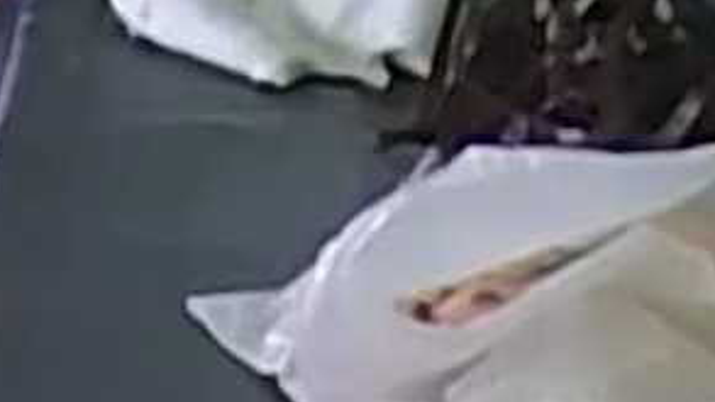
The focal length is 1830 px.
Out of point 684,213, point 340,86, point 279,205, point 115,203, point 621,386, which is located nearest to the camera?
point 621,386

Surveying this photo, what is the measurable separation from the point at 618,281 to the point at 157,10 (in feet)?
2.002

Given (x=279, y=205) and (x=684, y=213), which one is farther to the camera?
(x=279, y=205)

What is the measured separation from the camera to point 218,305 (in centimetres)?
85.1

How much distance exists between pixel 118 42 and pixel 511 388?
65.2cm

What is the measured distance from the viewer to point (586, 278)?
60.2 cm

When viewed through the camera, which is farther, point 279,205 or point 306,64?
point 306,64

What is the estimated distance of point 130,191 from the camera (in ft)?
2.986

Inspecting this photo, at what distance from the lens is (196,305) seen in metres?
0.856

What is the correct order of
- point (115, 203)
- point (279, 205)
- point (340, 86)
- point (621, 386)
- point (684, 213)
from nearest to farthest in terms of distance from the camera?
point (621, 386), point (684, 213), point (115, 203), point (279, 205), point (340, 86)

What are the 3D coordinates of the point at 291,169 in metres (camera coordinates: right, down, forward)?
(-0.038, -0.018, 1.054)

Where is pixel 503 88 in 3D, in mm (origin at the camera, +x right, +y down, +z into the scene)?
(89, -68, 1131)

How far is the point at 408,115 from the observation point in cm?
111.2

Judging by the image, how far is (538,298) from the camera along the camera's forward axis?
0.602 meters

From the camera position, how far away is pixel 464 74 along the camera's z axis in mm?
1146

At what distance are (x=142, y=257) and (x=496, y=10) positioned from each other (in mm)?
358

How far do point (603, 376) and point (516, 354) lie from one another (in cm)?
3.9

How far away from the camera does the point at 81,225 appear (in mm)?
909

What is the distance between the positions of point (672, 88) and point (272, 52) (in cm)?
24.6

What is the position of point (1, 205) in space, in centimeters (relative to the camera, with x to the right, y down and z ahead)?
(-17.9, 0.2, 91.0)

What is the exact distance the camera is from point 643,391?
52.7cm

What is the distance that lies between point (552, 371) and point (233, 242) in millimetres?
445

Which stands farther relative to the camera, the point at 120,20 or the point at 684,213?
the point at 120,20
